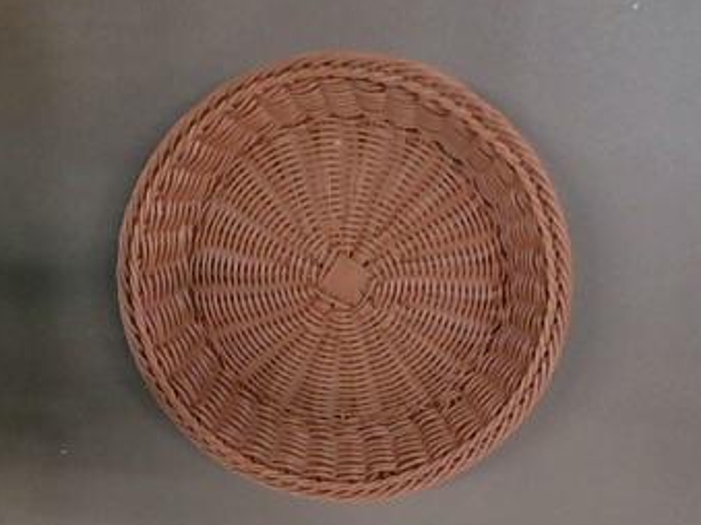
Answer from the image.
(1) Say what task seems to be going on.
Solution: No task is clearly under way, as the view shows only an empty woven container from above.
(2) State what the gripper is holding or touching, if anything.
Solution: No gripper is visible, and nothing is seen being held or touched.
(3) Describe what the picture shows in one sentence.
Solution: An empty, round, reddish-brown woven basket sits on a plain grey surface, seen from above.
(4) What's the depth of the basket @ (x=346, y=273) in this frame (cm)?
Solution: 56 cm
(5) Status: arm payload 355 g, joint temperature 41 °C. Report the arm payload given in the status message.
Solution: 355 g
